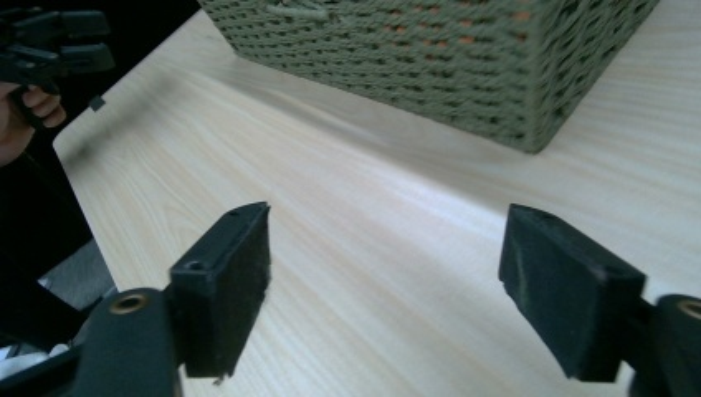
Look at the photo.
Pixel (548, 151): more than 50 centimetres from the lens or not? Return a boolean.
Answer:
false
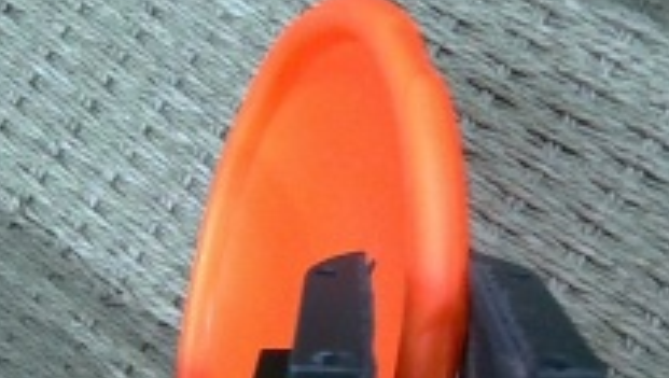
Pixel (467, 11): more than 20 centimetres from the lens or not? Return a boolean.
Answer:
true
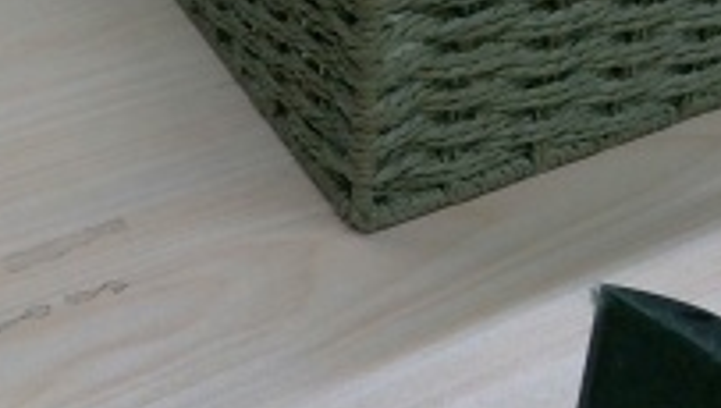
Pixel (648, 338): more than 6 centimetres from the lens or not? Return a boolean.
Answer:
true
